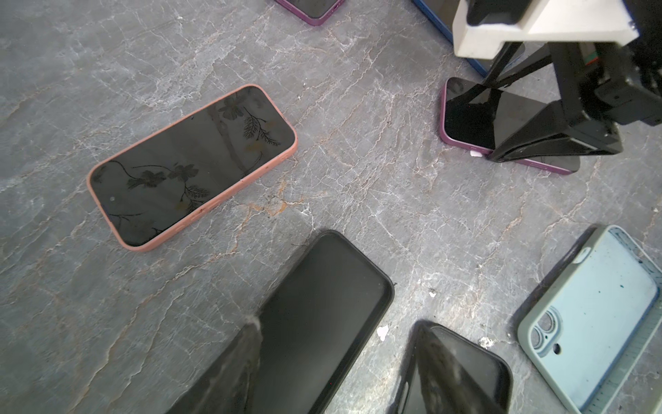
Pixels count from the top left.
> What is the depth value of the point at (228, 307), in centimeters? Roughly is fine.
17 cm.
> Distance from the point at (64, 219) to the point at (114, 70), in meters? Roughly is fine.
0.13 m.
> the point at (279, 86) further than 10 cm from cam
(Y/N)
Y.
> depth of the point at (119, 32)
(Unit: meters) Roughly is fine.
0.22 m.
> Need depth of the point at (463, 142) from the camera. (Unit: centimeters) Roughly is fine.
22 cm.
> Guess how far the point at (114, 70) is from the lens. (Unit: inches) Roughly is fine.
8 in.
